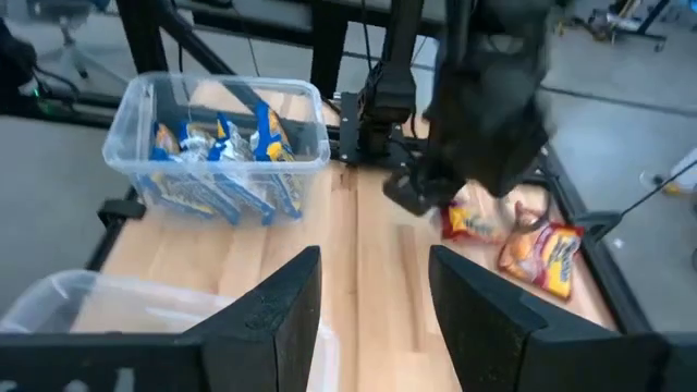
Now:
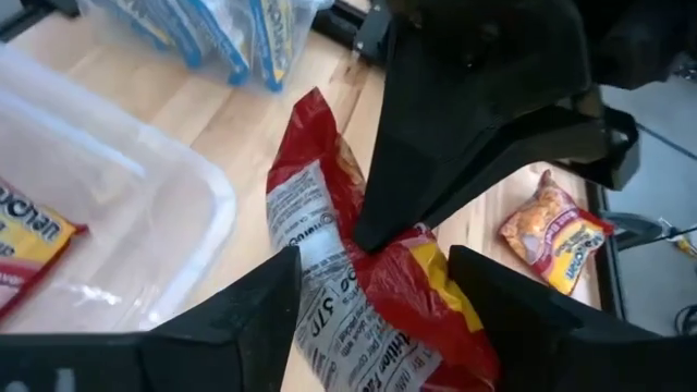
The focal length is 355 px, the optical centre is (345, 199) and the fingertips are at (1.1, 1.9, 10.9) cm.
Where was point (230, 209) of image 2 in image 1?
[335, 352]
